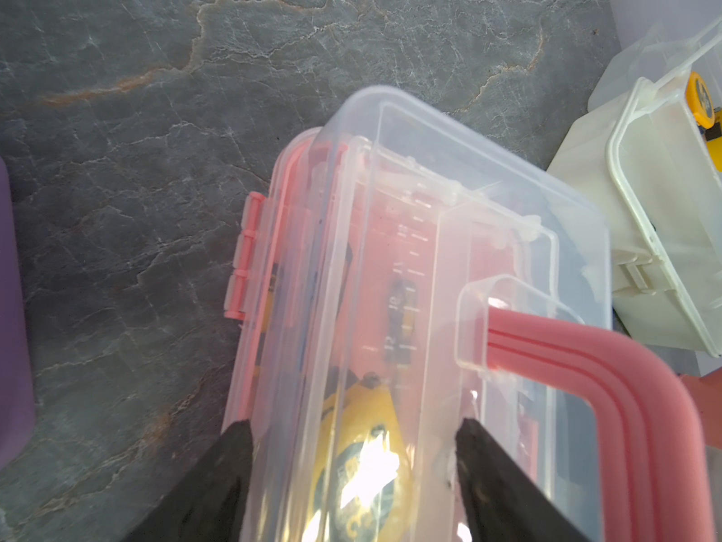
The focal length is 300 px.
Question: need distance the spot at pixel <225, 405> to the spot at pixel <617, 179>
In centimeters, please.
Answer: That's roughly 35 centimeters.

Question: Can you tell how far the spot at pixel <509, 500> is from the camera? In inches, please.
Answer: 3 inches from the camera.

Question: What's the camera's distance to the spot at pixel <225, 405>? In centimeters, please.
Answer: It's roughly 17 centimeters from the lens.

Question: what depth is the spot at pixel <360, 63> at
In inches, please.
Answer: Somewhere near 10 inches.

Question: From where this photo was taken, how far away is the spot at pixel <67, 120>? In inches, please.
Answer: Around 6 inches.

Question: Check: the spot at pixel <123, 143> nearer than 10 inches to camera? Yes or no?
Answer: Yes.

